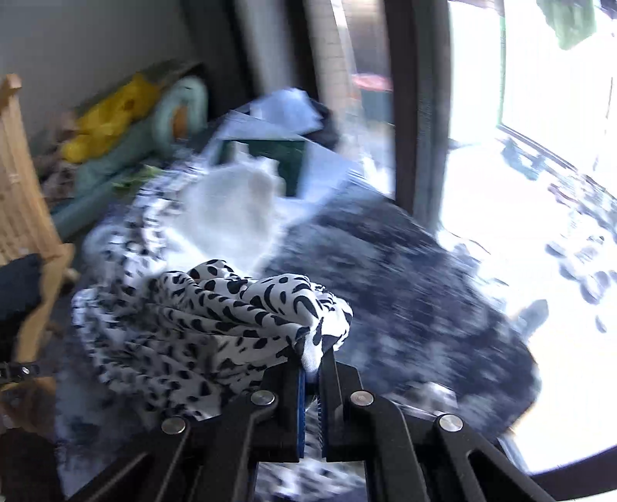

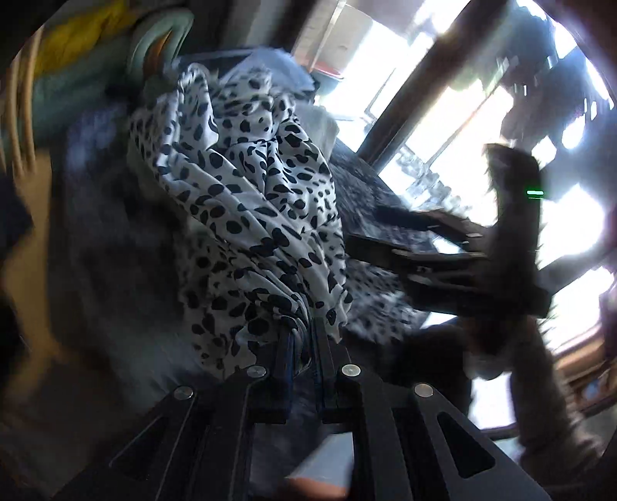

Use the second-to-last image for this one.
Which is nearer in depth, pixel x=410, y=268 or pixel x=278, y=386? pixel x=278, y=386
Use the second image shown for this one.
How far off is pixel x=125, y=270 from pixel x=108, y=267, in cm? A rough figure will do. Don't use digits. two centimetres
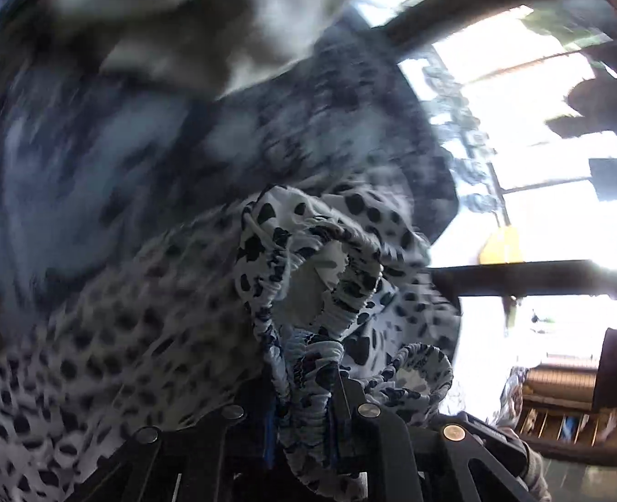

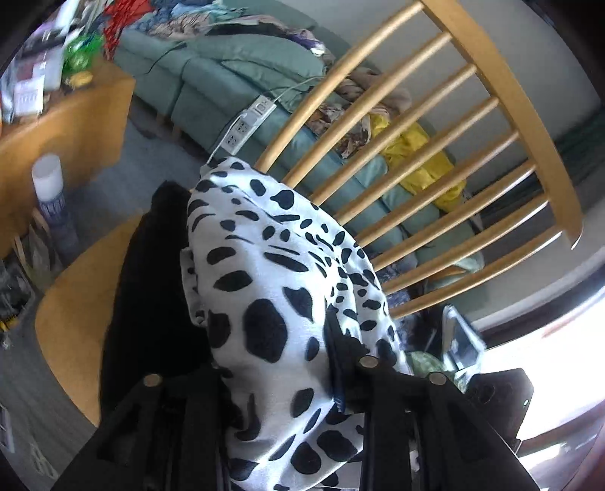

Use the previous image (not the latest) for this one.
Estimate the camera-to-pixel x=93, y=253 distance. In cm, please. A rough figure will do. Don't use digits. twelve centimetres
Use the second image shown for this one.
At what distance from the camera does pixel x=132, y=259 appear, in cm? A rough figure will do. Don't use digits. twenty-three centimetres
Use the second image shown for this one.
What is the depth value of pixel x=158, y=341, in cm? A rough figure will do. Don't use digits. twenty-one centimetres
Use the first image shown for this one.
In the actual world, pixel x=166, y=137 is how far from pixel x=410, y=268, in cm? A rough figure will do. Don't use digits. eighty-four centimetres
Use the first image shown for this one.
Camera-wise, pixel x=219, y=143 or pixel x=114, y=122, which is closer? pixel x=219, y=143
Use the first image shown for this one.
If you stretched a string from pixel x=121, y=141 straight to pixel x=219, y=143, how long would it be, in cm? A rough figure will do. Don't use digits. sixty-two centimetres
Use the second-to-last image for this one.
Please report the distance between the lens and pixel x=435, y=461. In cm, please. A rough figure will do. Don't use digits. six centimetres
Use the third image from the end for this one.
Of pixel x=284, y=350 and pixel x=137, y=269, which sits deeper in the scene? pixel x=137, y=269
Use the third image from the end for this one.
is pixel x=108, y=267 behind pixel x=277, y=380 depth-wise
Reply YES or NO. YES
